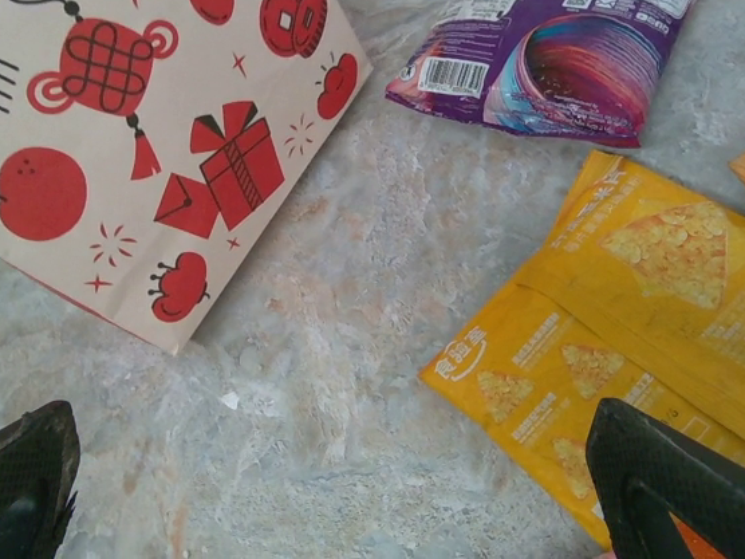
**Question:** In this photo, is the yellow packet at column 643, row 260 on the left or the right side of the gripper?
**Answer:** Right.

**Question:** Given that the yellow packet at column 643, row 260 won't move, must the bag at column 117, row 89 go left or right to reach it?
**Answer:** Right.

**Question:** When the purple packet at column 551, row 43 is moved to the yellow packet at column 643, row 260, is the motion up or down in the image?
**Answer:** Down.

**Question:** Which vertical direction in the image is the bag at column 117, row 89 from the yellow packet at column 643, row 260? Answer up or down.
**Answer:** Up.

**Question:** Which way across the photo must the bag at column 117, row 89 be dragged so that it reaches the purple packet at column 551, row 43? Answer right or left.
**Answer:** Right.

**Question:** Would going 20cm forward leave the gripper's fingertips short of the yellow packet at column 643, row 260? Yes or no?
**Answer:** No.

